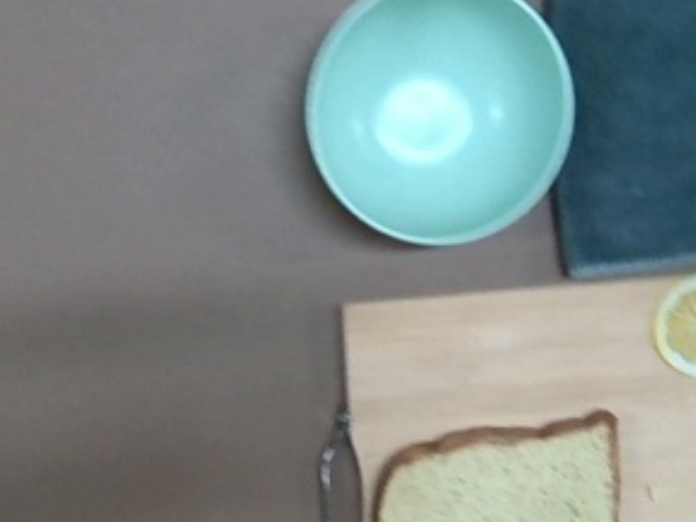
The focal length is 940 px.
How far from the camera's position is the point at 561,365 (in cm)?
55.0

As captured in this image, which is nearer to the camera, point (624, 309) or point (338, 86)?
point (338, 86)

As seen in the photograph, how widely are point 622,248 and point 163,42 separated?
0.282 m

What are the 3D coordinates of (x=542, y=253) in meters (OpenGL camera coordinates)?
(0.110, 0.003, -0.557)

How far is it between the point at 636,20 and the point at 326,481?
1.019 ft

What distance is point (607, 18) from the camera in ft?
1.786

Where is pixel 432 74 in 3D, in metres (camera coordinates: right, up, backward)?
(0.044, 0.099, -0.526)

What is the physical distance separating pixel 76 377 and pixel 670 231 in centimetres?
35.1

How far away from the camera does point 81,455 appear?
53.8 centimetres

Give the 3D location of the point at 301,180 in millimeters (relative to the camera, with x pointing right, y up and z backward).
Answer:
(-27, 44, -539)

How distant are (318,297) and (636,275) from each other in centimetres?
18.2

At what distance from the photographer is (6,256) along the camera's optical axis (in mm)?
525

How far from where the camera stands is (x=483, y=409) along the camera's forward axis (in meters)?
0.548

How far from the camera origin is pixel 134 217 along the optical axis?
531 millimetres

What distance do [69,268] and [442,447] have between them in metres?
0.240

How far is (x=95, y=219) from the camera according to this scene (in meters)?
0.529

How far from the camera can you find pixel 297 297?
54.4cm

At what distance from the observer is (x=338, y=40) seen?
0.493 metres

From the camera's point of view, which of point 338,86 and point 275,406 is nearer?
point 338,86

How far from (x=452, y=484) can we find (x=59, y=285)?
25.6 centimetres
